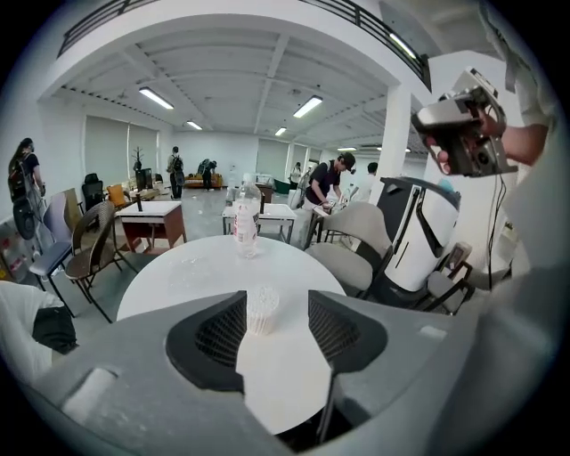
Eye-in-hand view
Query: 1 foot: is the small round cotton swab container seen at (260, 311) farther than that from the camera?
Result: no
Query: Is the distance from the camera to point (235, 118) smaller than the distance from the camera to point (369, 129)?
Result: no
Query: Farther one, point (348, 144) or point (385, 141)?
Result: point (348, 144)
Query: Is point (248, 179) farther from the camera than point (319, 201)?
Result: no
